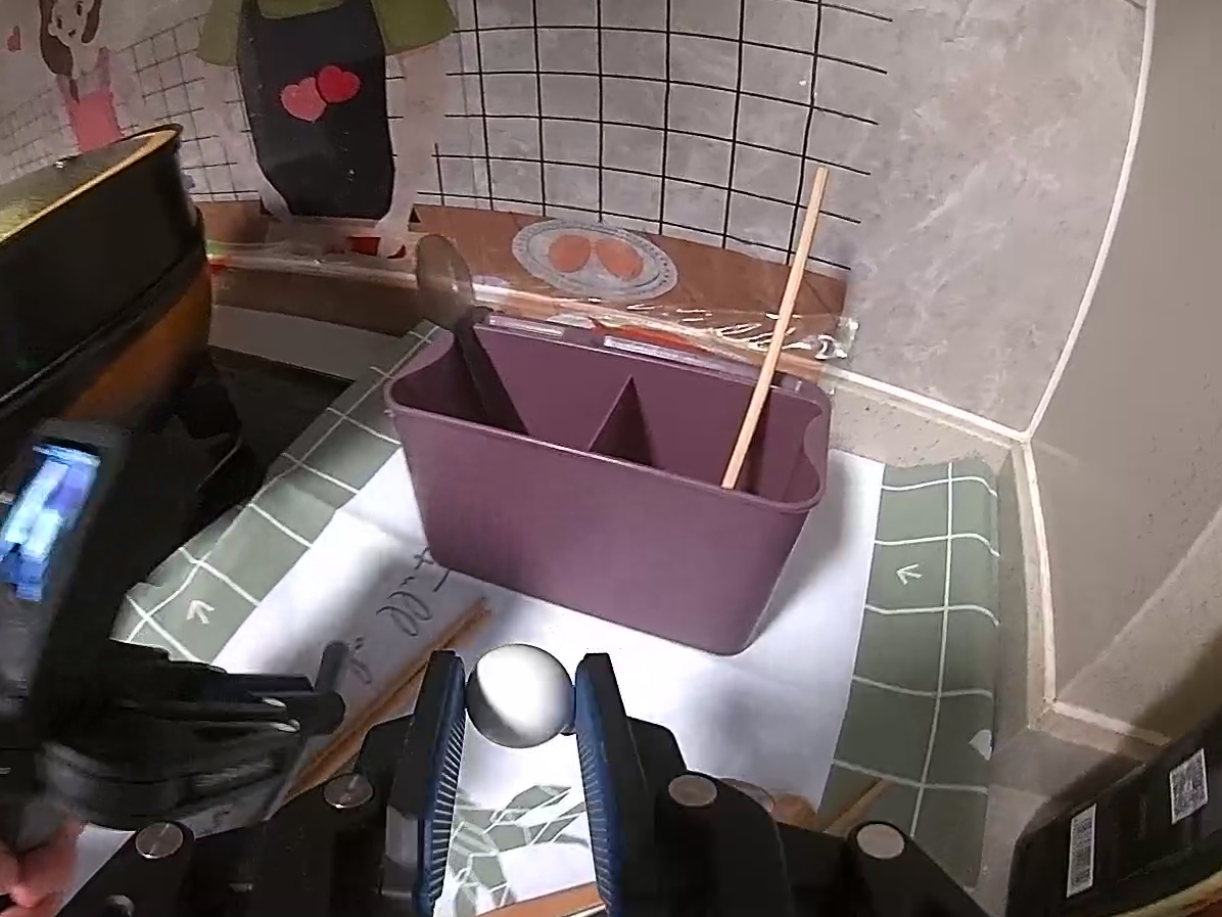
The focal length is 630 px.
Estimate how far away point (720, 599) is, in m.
0.27
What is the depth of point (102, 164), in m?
0.25
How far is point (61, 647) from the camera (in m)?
0.12
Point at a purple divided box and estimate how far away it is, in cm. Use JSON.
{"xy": [605, 512], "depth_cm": 25.8}
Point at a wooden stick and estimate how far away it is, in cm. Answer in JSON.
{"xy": [820, 176], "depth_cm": 23.8}
